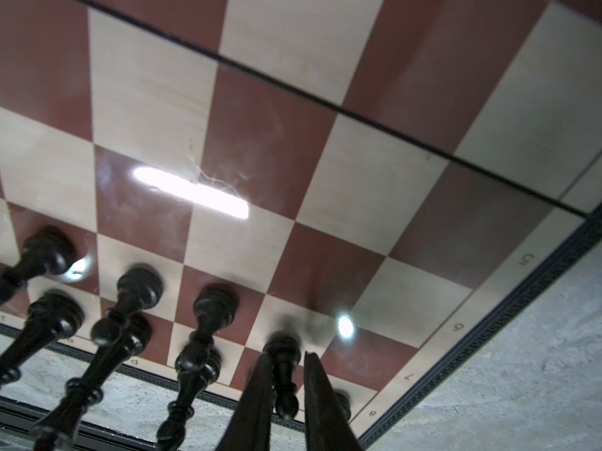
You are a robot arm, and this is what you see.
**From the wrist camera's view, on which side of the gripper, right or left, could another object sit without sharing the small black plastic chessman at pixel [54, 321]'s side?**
right

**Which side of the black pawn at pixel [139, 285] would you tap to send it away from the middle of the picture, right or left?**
right

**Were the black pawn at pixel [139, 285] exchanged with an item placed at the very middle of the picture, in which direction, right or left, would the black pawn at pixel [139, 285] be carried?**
right

